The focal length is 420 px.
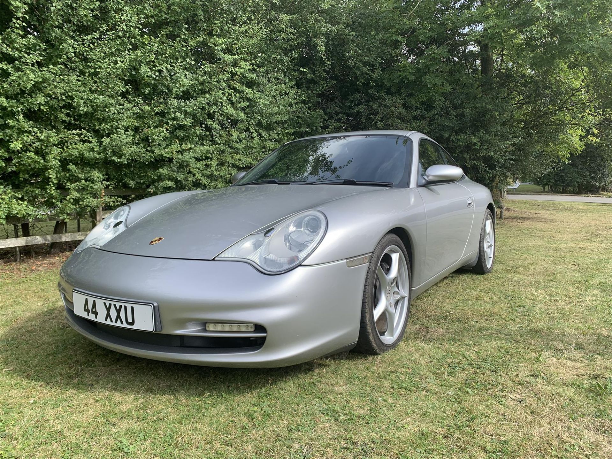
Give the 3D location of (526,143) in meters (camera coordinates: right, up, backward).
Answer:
(5.85, 2.27, -11.18)

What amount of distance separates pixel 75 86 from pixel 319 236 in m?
4.63

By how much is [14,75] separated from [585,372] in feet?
19.2

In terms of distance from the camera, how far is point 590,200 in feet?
60.3

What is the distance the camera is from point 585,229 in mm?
8195

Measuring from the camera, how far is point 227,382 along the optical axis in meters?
2.07

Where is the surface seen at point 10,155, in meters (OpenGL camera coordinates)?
(-3.44, 0.86, -4.91)

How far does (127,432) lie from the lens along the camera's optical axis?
1666 millimetres

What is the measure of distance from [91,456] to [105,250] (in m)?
1.10

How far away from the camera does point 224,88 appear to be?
6.79 metres

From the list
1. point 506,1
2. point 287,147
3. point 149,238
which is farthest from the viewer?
point 506,1

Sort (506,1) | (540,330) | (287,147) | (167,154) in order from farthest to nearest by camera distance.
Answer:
(506,1) > (167,154) > (287,147) > (540,330)

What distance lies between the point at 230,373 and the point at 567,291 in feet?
9.84

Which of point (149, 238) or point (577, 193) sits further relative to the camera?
point (577, 193)

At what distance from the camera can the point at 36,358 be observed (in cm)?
236

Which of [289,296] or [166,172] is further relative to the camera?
[166,172]

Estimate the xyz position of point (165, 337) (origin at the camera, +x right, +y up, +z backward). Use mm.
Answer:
(-644, -495, -1927)

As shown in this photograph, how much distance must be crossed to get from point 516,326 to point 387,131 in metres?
1.70

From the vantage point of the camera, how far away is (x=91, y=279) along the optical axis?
204 cm

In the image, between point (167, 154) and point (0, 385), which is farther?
point (167, 154)

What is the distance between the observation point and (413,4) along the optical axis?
10461mm

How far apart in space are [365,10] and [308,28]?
292cm

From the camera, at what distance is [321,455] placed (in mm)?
1541
